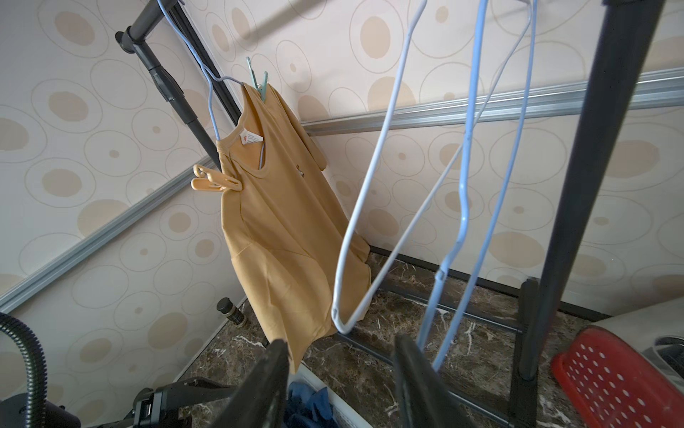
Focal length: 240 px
**is the gripper right of the yellow t-shirt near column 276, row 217**
Yes

**What is the distance between the camera and the yellow t-shirt, in inches?**
13.6

**Ignoring left-right and up-down, how far ahead of the fingers along the gripper's pointing direction is the tan clothespin, in inches?**
7.4

**For the next grasp on the tan clothespin, shift left or shift right?**
left

